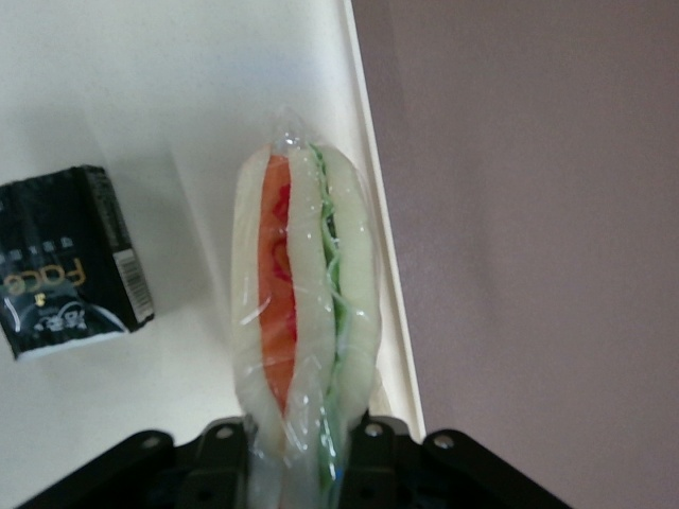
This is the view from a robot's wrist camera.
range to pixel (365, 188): 0.202 meters
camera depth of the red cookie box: No red cookie box in this image
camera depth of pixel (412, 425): 0.224 meters
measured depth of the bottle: Not visible
